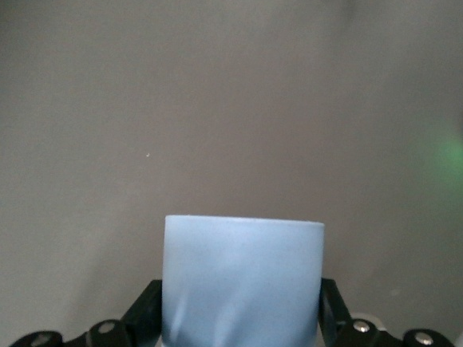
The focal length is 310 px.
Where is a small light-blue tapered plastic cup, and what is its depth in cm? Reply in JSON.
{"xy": [241, 277], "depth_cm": 11.1}
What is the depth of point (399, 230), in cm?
55.7
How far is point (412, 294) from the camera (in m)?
0.59
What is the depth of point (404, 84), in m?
0.50
